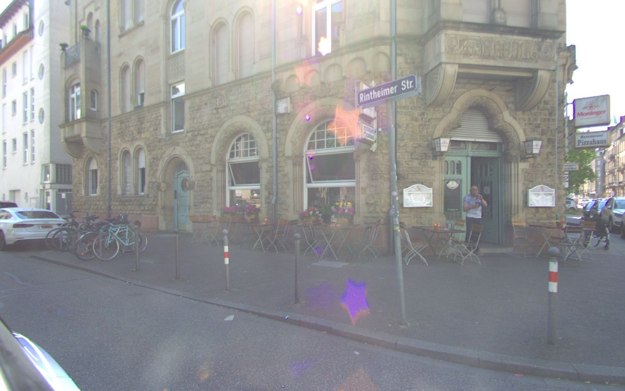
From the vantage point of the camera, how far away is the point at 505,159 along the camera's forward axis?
902cm

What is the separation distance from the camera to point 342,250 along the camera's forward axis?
29.2 ft

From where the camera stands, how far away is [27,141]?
23.5m

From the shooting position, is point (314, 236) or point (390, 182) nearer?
point (390, 182)

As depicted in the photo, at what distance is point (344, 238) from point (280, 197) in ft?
8.23

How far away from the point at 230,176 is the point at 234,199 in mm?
824

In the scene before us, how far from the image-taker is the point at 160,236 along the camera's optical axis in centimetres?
1286

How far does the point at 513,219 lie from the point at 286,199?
6.22m

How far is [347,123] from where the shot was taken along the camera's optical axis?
9341mm

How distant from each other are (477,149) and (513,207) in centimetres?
175

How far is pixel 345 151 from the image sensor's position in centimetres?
940

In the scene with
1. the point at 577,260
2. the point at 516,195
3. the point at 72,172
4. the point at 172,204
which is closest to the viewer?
the point at 577,260

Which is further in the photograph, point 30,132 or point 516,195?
point 30,132

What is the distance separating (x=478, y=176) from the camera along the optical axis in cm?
996

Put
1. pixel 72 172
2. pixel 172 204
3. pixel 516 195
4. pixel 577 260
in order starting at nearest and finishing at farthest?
pixel 577 260 < pixel 516 195 < pixel 172 204 < pixel 72 172

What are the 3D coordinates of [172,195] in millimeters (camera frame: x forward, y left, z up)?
(14032, 5892, -15)

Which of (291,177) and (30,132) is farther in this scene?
(30,132)

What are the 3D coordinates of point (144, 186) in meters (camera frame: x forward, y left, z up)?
(16.12, 8.13, 0.40)

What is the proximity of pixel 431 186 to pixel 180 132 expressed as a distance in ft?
31.9

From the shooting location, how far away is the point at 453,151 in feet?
29.2

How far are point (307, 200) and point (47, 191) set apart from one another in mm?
20221

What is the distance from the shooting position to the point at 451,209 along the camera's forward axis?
29.4 feet

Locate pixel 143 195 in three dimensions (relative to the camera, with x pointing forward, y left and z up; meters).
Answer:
(14.75, 7.48, 0.01)
